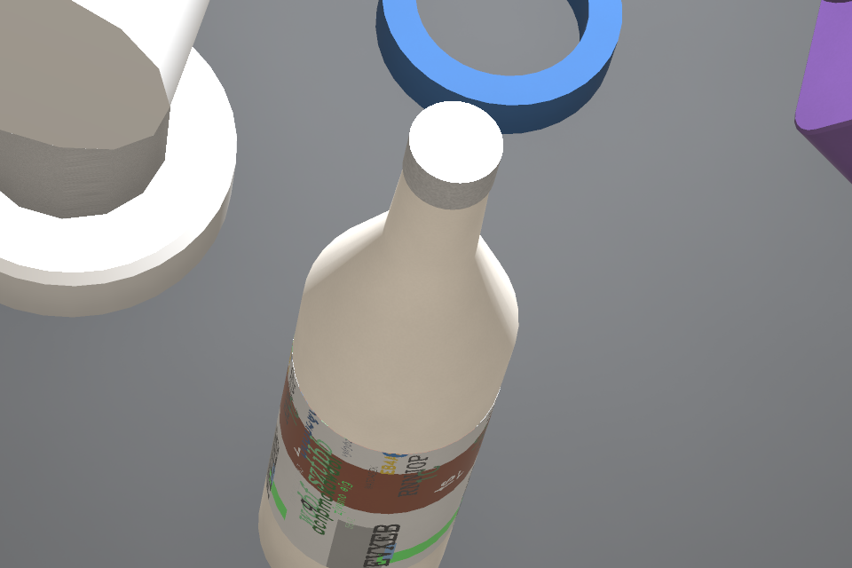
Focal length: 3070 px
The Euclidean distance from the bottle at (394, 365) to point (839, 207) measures 1.2 ft.
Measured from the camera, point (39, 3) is 3.5 ft away.
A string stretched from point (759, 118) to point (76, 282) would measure 1.0 ft.
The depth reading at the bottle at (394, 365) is 3.4 ft.
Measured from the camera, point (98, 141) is 3.7 ft away.
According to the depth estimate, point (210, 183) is 4.1 ft from the camera.
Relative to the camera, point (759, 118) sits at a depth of 4.4 ft.
